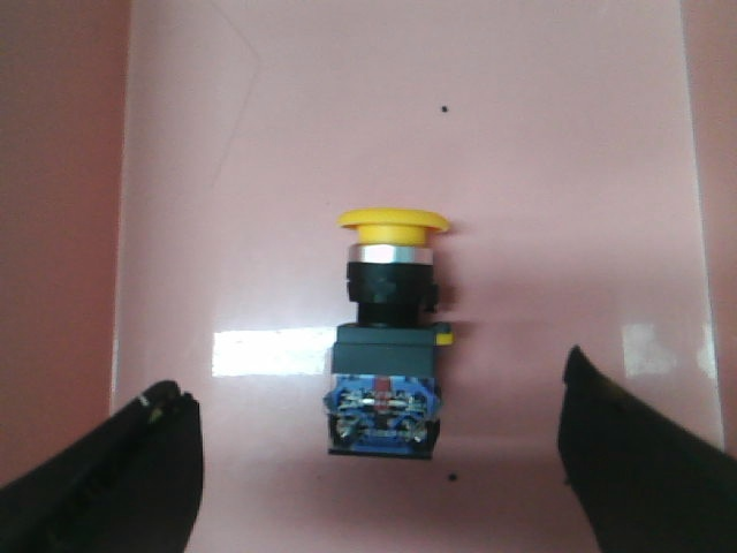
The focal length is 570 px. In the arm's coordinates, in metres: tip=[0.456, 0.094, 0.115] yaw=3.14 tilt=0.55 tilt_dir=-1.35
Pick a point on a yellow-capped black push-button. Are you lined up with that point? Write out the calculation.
Yellow-capped black push-button: at (386, 334)
Where the gripper would land: (405, 399)
Error right in the image ≈ -0.005 m
Error up in the image ≈ 0.020 m
Image right, in the arm's axes = (cos(yaw), sin(yaw)) = (cos(3.14), sin(3.14)) = (-1.000, 0.002)
Image up, in the arm's axes = (-sin(yaw), cos(yaw)) = (-0.002, -1.000)
Move = error right * image right + error up * image up = -0.005 * (-1.000, 0.002) + 0.020 * (-0.002, -1.000) = (0.005, -0.020) m
Goal = tip + move = (0.456, 0.094) + (0.005, -0.020) = (0.461, 0.074) m
Distance to move = sqrt(0.005^2 + (-0.020)^2) = 0.021 m
Lined up (within 0.02 m)? 0.021 >= 0.02, so no
